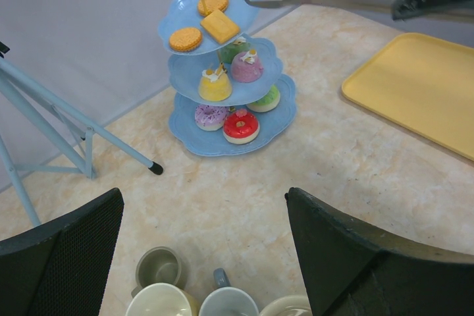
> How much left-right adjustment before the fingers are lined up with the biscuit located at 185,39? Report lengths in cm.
left by 2.8 cm
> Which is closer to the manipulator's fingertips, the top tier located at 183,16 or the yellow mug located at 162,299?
the yellow mug
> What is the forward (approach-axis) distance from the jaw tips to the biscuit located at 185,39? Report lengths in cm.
approx. 30.9 cm
